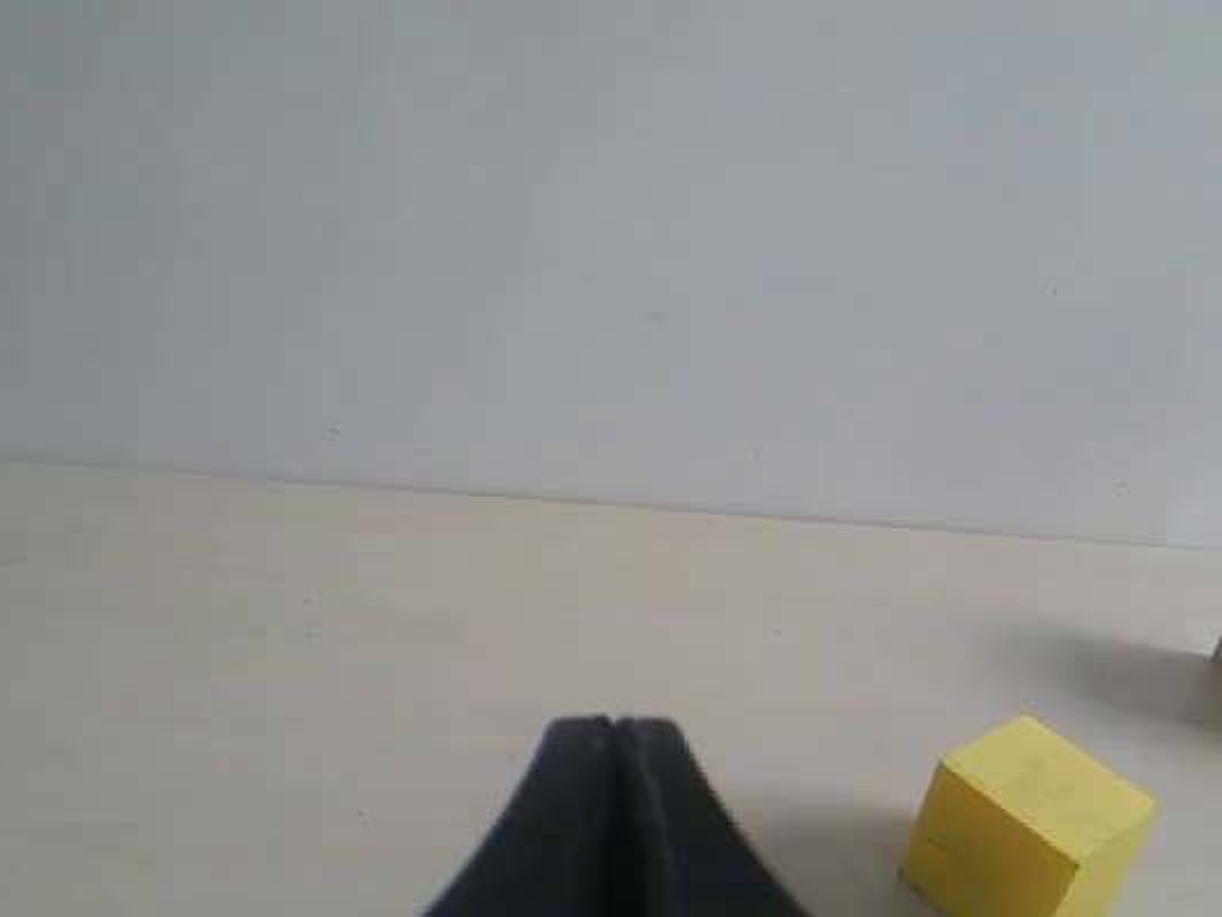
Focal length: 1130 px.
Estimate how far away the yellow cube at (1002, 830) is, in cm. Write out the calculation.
Physical span ≈ 8.1 cm
Endpoints: (933, 783), (1107, 902)
Apparent span = √((1107 − 933)² + (902 − 783)²) = 211 px
Distance from the camera = focal length × physical span / apparent span = 1130 × 8.1 / 211 = 43.4 cm
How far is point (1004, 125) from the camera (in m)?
0.61
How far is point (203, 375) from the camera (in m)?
0.62
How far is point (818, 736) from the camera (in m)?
0.53
